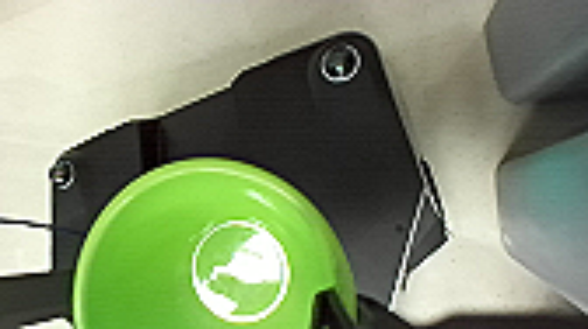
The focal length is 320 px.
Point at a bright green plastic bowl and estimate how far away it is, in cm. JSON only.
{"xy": [211, 253], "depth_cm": 17.3}
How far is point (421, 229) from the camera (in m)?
0.369
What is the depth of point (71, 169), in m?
0.584
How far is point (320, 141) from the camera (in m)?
0.425
